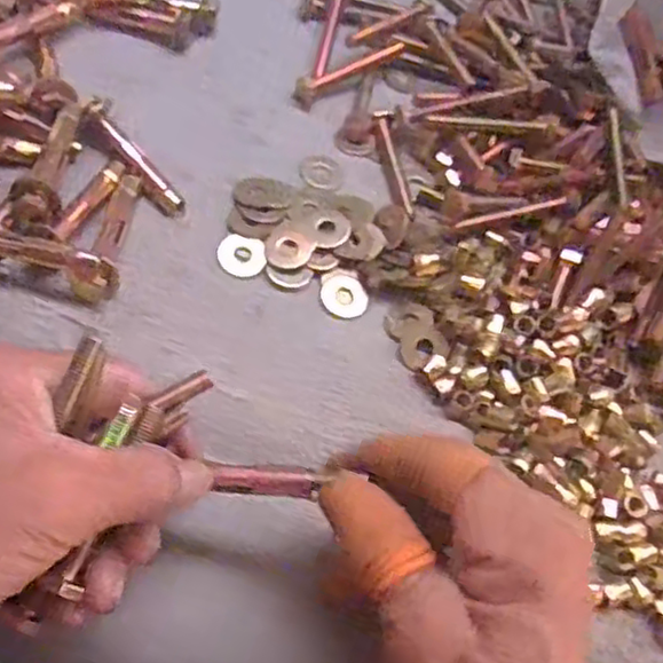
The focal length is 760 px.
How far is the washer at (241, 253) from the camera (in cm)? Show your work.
Edges: (216, 256), (266, 256)
True size: about 2.2 cm
Size in the image = 266 - 216 = 50 px
Distance = focal length * true size / size in the image = 760 * 2.2 / 50 = 33.4 cm
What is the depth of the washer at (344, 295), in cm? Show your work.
Edges: (318, 296), (368, 296)
True size: about 2.2 cm
Size in the image = 368 - 318 = 50 px
Distance = focal length * true size / size in the image = 760 * 2.2 / 50 = 33.4 cm
